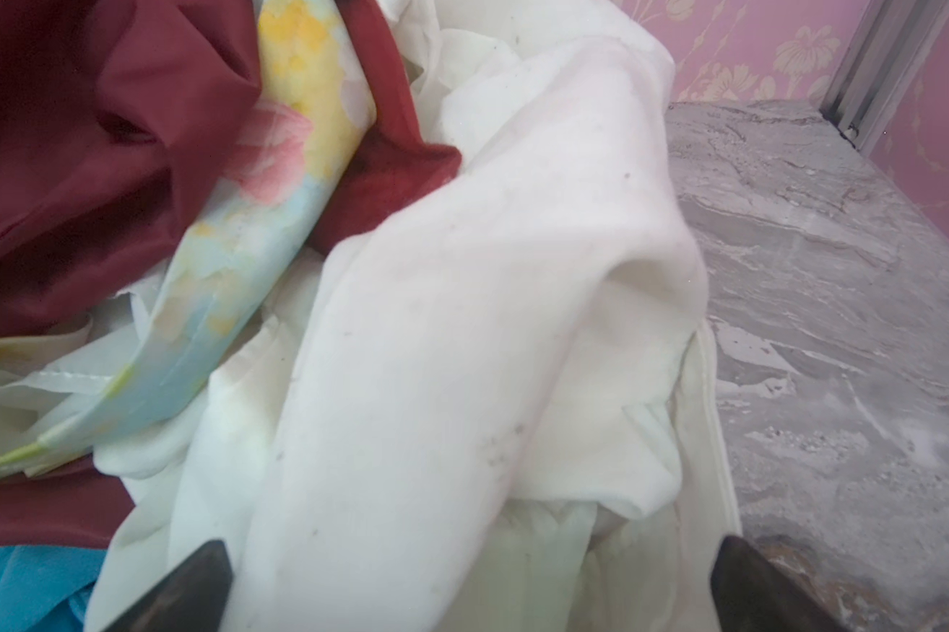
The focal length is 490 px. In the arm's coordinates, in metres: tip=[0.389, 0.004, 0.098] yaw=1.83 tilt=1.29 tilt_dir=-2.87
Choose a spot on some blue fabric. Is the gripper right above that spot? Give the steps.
Blue fabric: at (24, 589)
Spot straight below the gripper: (461, 565)
Gap right in the image ≈ -0.143 m
Gap up in the image ≈ 0.019 m, after correcting for the viewing angle (in raw pixels, the point is below the landing spot)
Image right, in the arm's axes = (cos(yaw), sin(yaw)) = (cos(1.83), sin(1.83)) = (-0.256, 0.967)
Image up, in the arm's axes = (-sin(yaw), cos(yaw)) = (-0.967, -0.256)
Move = gap right × image right + gap up × image up = -0.143 × (-0.256, 0.967) + 0.019 × (-0.967, -0.256) = (0.018, -0.143) m
Goal = tip + move = (0.389, 0.004) + (0.018, -0.143) = (0.407, -0.139) m
Length of the move = √(0.018² + (-0.143)²) = 0.144 m
Lined up (within 0.02 m)? 0.144 ≥ 0.02, so no
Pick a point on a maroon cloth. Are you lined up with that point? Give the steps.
Maroon cloth: at (19, 81)
Spot straight below the gripper: (461, 565)
Gap right in the image ≈ -0.111 m
Gap up in the image ≈ 0.090 m
Image right, in the arm's axes = (cos(yaw), sin(yaw)) = (cos(1.83), sin(1.83)) = (-0.256, 0.967)
Image up, in the arm's axes = (-sin(yaw), cos(yaw)) = (-0.967, -0.256)
Move = gap right × image right + gap up × image up = -0.111 × (-0.256, 0.967) + 0.090 × (-0.967, -0.256) = (-0.059, -0.130) m
Goal = tip + move = (0.389, 0.004) + (-0.059, -0.130) = (0.330, -0.126) m
Length of the move = √((-0.059)² + (-0.130)²) = 0.143 m
Lined up (within 0.02 m)? 0.143 ≥ 0.02, so no
